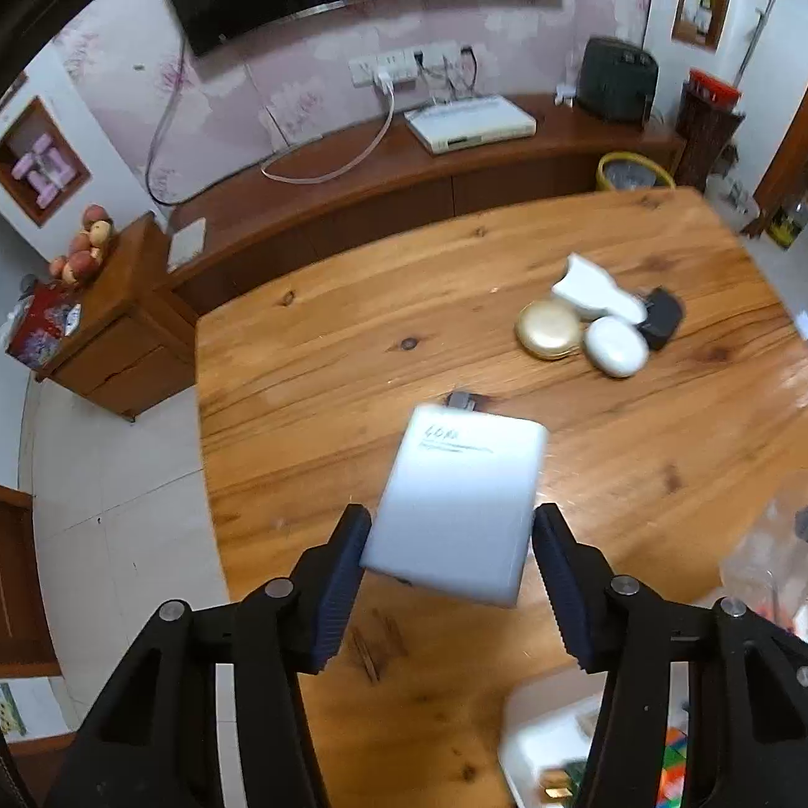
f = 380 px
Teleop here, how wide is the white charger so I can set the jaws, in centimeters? 4.4
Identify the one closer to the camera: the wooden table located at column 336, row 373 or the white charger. white charger
